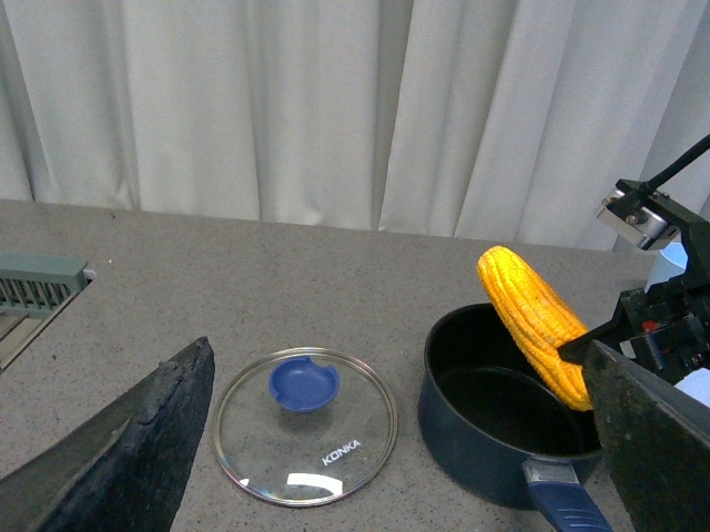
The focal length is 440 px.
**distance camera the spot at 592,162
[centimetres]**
64.0 centimetres

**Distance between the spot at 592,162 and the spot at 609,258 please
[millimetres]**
168 millimetres

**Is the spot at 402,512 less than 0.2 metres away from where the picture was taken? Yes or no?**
no

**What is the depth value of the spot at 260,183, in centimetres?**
70.8 centimetres

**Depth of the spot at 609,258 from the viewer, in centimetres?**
71.1 centimetres

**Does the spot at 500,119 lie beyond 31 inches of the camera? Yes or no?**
no

